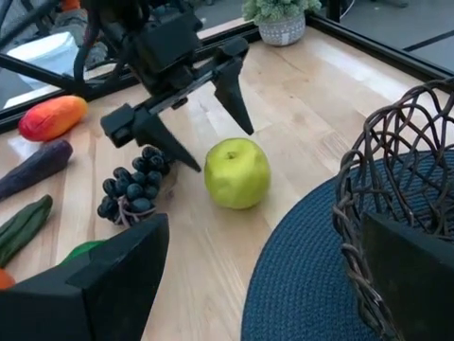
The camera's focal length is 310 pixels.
1. How far is it from the fingertips to the basket near [442, 189]?
[A] 5 inches [B] 18 inches [C] 9 inches [D] 3 inches
C
